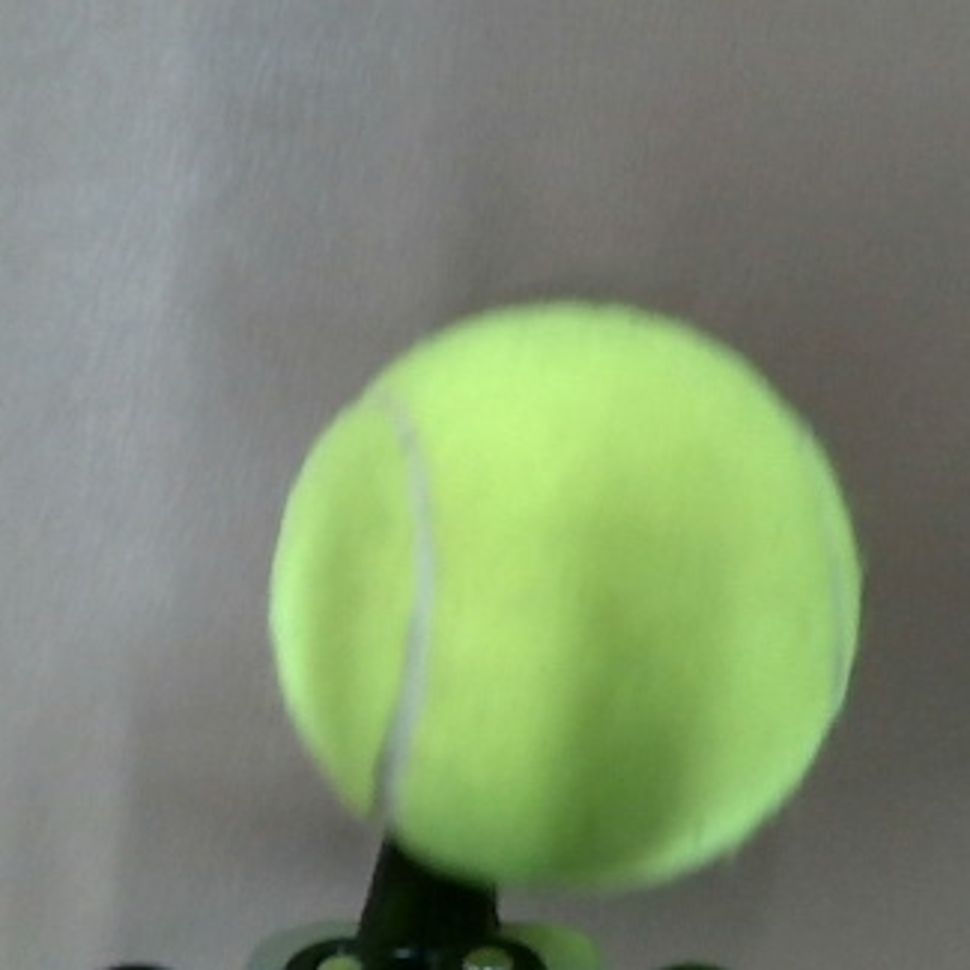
the yellow-green tennis ball grasp width = 6 cm.
the yellow-green tennis ball observed depth = 12 cm.
